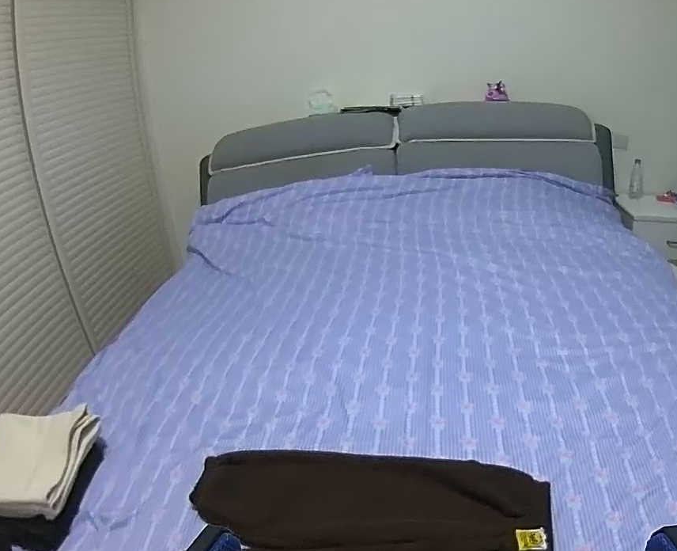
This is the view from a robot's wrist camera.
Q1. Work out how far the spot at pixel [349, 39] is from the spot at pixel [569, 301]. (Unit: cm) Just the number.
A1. 177.9

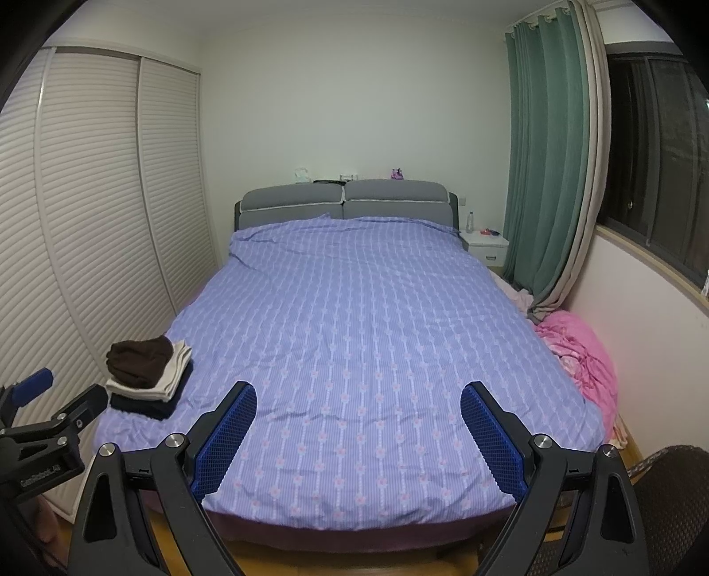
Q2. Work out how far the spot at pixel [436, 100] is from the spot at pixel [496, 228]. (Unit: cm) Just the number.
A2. 138.6

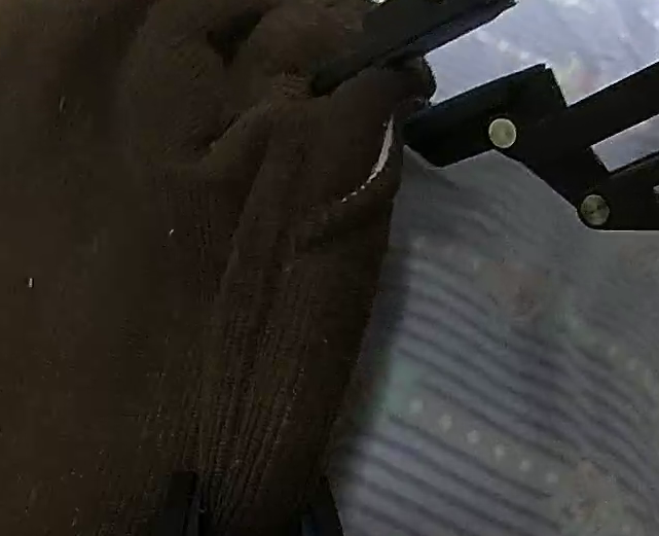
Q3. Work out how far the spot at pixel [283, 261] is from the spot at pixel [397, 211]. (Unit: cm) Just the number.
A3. 6.4

